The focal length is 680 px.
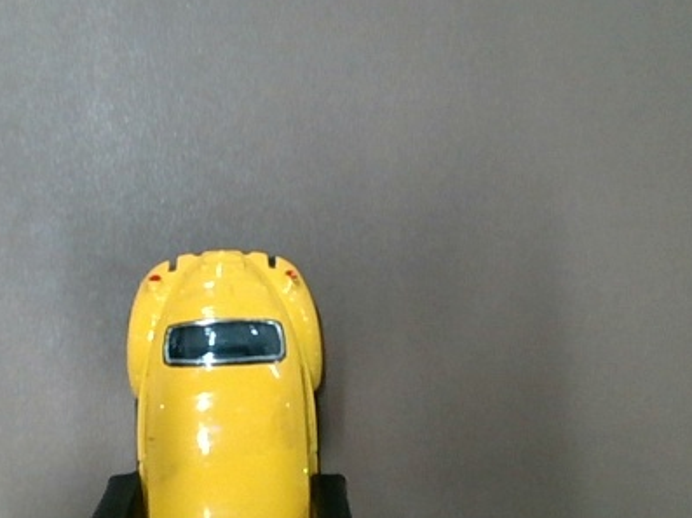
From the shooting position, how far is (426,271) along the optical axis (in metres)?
0.184

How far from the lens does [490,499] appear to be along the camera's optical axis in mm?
186

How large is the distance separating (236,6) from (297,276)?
0.076 m

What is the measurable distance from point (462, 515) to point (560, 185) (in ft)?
0.305

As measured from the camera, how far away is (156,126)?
17.4 cm

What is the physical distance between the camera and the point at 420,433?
18.3 cm

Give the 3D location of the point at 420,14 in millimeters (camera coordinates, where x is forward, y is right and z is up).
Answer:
(186, 20, 66)

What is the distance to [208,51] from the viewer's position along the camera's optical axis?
176 millimetres

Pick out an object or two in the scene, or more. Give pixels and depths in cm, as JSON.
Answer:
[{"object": "yellow car", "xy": [227, 452], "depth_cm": 13.9}]

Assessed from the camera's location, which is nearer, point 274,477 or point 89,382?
point 274,477

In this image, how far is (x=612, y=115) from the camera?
0.194m

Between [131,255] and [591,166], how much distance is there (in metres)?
0.127

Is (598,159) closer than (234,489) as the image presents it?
No

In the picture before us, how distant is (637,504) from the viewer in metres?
0.192

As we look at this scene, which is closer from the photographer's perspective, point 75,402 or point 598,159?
point 75,402

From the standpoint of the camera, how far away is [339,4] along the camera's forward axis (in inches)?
7.18

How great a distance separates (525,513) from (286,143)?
0.118 metres

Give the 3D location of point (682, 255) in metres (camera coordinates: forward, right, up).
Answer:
(0.196, 0.092, 0.001)
